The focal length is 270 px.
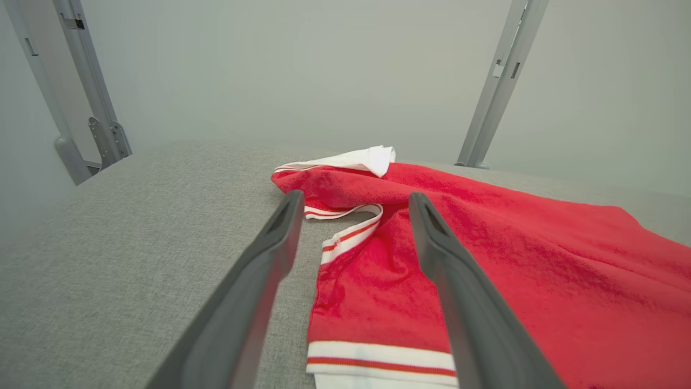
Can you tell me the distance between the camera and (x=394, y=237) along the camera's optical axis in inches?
8.95

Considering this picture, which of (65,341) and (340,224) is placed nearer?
(65,341)

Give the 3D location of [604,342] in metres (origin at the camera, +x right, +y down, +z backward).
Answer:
(0.186, 0.111, -0.177)

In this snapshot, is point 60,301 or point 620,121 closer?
point 60,301

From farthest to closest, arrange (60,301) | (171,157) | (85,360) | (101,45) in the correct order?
(101,45), (171,157), (60,301), (85,360)

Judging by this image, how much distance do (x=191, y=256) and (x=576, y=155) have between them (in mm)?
902

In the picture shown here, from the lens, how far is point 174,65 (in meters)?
0.635

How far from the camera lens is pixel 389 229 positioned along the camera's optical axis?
0.236 meters

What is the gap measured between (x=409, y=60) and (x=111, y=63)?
739 mm

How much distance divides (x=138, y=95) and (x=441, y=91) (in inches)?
30.71

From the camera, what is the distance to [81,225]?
240 millimetres

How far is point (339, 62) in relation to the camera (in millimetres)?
611

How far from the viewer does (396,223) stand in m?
0.235

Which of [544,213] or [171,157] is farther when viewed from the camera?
[171,157]

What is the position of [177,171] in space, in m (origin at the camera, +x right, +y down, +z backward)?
(-0.208, -0.019, -0.325)

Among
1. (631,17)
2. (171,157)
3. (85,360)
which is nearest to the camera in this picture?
(85,360)

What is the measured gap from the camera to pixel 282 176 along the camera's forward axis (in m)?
0.280

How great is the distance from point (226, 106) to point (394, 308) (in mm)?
672

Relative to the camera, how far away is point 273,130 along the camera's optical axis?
710mm

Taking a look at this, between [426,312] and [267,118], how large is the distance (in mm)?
630

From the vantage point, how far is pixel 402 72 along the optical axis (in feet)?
2.006

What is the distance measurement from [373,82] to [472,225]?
0.473 meters

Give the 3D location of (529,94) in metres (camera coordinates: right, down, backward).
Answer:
(0.445, -0.221, -0.621)
